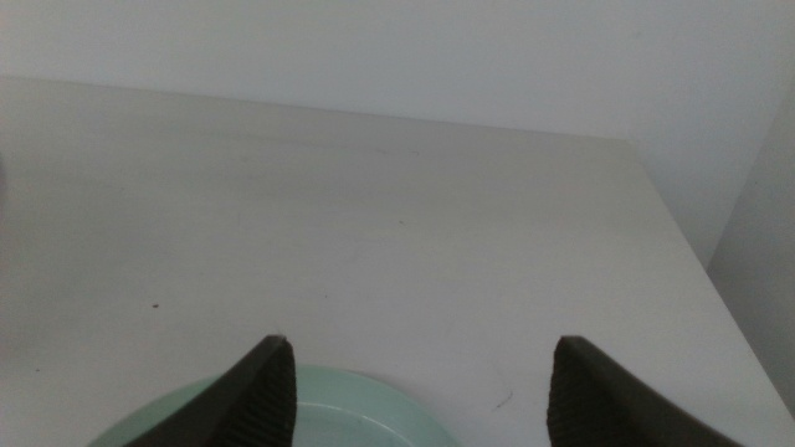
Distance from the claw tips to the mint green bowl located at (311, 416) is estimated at 18.0 centimeters.
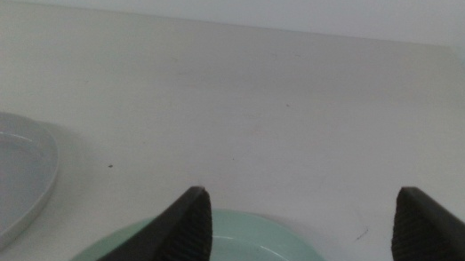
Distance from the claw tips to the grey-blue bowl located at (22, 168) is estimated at 31.0 centimeters.
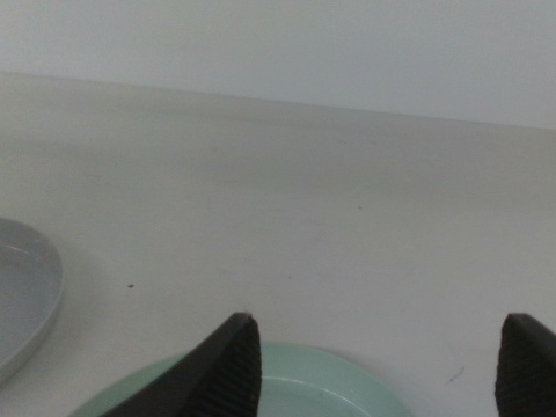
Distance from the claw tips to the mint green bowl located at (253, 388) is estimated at 3.0 centimeters.
